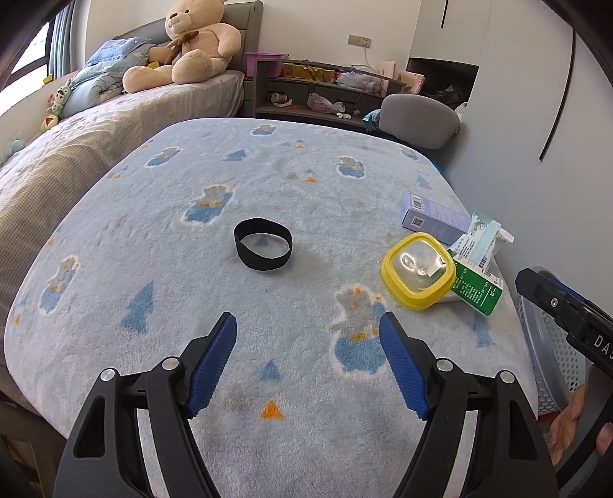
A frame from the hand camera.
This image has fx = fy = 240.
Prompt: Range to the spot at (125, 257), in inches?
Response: Approximately 7.9 in

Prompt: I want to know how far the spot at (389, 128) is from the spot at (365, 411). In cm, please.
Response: Approximately 101.8 cm

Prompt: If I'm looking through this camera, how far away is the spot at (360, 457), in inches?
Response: Approximately 4.7 in

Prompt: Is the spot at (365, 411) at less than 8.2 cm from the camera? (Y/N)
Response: N

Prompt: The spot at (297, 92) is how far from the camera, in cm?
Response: Approximately 124.9 cm

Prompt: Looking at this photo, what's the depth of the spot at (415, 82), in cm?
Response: Approximately 114.0 cm

